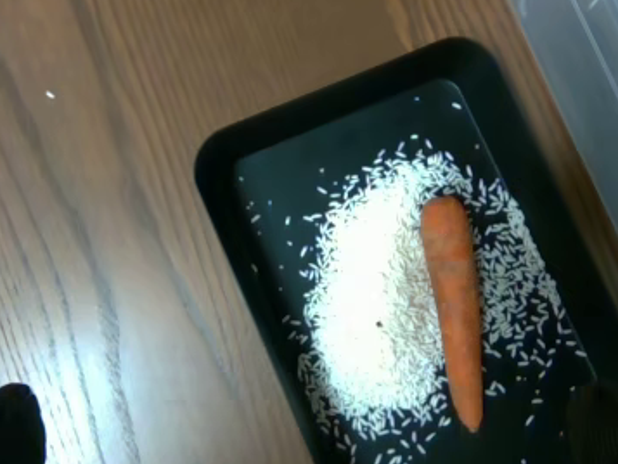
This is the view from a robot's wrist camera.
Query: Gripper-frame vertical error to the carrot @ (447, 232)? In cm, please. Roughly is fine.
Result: Down 8 cm
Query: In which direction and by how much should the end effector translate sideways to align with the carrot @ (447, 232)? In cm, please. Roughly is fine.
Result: Right 8 cm
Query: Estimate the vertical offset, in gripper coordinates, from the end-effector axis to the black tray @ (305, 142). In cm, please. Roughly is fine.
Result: Down 4 cm
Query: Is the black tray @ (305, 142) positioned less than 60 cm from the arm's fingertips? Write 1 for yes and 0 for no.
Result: 1
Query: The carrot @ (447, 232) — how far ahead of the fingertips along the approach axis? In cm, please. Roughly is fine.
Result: About 22 cm
